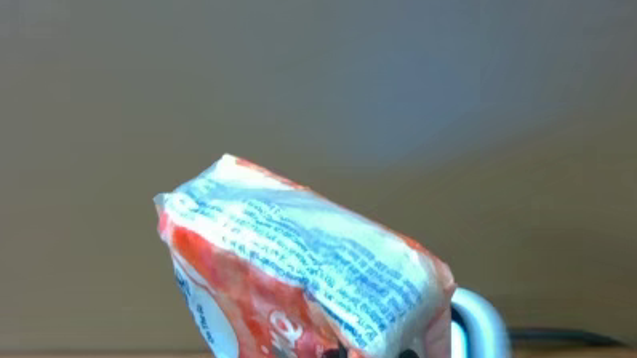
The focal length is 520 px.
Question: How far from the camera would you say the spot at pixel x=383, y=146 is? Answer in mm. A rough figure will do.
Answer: The distance between the lens and the spot at pixel x=383, y=146 is 214 millimeters.

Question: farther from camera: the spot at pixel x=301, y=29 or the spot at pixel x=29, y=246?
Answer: Given the spot at pixel x=301, y=29 and the spot at pixel x=29, y=246, the farther one from the lens is the spot at pixel x=29, y=246.

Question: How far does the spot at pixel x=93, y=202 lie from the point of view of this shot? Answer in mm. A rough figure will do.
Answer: The z-distance from the camera to the spot at pixel x=93, y=202 is 301 millimeters.

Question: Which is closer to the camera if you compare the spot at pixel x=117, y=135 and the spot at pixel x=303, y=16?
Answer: Checking the spot at pixel x=117, y=135 against the spot at pixel x=303, y=16, the one with less depth is the spot at pixel x=303, y=16.

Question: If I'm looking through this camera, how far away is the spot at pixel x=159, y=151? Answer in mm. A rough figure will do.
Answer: The camera's distance to the spot at pixel x=159, y=151 comes out to 260 millimeters.

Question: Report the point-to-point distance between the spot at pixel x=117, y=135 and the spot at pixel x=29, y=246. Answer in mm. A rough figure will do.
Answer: The 3D distance between the spot at pixel x=117, y=135 and the spot at pixel x=29, y=246 comes to 141 millimeters.

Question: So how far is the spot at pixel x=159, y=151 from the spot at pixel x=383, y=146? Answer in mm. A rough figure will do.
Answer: The estimated distance from the spot at pixel x=383, y=146 to the spot at pixel x=159, y=151 is 113 millimeters.

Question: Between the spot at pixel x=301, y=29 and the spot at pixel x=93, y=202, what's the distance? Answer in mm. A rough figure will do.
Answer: Going straight from the spot at pixel x=301, y=29 to the spot at pixel x=93, y=202 covers 173 millimeters.

